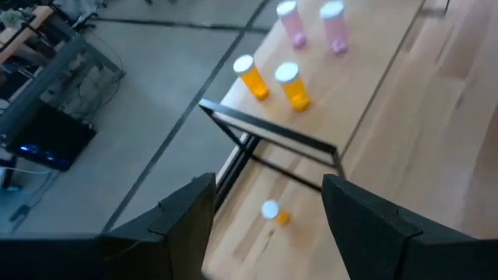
### Imagine wiping the image blank with a sideways stroke beginning at the left border. Does the pink bottle at column 338, row 41 vanish ahead of the centre point?
No.

### Which direction, left or right, would you tug the pink bottle at column 338, row 41 to get it farther from the middle of the image?
Right.

